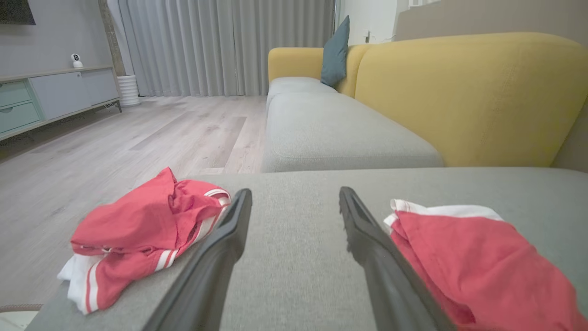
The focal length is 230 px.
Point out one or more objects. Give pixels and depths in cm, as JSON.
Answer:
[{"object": "yellow backrest", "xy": [469, 92], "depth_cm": 64.8}, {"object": "crumpled garment", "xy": [137, 229], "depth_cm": 26.1}]

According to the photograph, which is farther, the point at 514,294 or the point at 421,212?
the point at 421,212

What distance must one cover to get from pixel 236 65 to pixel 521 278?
3.904 m

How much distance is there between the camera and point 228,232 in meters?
0.077

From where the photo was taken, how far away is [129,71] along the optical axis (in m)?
3.178

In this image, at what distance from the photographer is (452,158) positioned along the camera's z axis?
2.350ft

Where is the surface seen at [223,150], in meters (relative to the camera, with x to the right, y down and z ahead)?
(-0.500, -0.177, 1.586)

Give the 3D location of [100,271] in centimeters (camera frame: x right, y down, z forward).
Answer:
(-20.7, 10.3, 23.1)

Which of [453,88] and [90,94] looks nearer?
[453,88]

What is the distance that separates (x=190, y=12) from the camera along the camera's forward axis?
3088 mm

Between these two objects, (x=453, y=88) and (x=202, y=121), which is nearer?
(x=453, y=88)

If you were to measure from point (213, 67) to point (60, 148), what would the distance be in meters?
2.433

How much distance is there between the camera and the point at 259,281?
24.5cm

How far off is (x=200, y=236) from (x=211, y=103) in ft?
10.444

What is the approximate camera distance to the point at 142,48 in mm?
3261

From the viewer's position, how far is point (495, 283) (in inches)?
7.47

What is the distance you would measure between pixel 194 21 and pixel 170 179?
3.752 m

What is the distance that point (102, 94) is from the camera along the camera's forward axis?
7.469 ft
